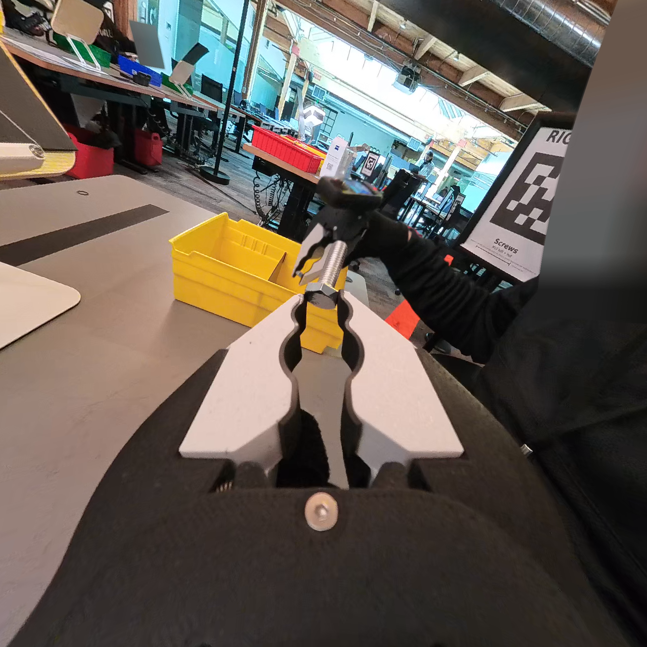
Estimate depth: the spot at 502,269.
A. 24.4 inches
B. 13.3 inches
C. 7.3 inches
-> A.
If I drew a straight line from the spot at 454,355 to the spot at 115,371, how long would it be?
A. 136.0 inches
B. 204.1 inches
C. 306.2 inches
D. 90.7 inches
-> D.
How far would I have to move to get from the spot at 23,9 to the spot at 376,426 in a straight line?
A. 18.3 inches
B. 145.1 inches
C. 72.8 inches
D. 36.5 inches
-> B.
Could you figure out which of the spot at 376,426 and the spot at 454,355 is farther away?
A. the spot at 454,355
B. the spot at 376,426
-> A.
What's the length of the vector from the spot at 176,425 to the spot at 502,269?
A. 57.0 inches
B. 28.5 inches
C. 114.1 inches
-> B.
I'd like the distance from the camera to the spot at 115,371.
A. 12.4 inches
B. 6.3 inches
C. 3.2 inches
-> A.
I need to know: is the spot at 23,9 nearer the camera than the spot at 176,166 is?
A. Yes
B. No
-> A.
